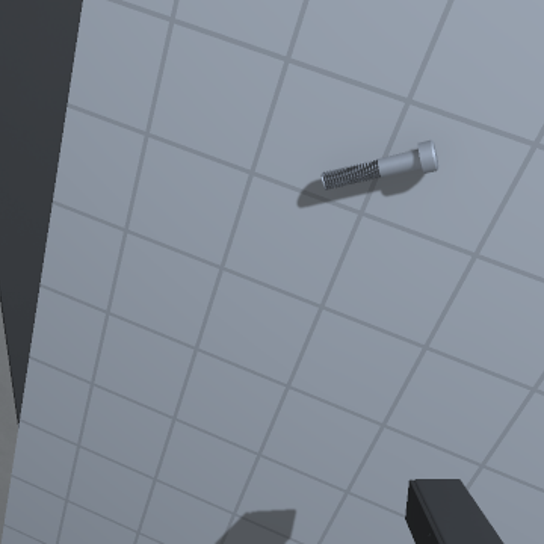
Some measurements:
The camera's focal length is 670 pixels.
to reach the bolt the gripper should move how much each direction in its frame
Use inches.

right: 1.8 inches, up: 2.4 inches, forward: 0.9 inches

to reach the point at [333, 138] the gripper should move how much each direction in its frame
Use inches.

right: 1.4 inches, up: 2.6 inches, forward: 1.2 inches

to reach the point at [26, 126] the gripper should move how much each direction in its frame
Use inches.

left: 1.3 inches, up: 2.6 inches, forward: 2.0 inches

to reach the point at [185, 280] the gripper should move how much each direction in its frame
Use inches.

right: 0.2 inches, up: 1.2 inches, forward: 1.8 inches

